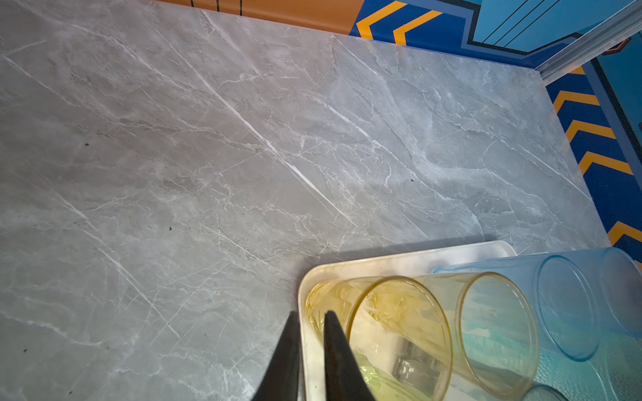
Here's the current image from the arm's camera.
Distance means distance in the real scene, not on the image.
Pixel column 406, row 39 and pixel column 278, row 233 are 18.4 in apart.
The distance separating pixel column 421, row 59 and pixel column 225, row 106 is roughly 15.7 in.
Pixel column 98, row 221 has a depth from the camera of 9.3 in.
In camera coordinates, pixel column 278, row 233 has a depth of 11.3 in.
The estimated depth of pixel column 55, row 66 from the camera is 10.2 in.
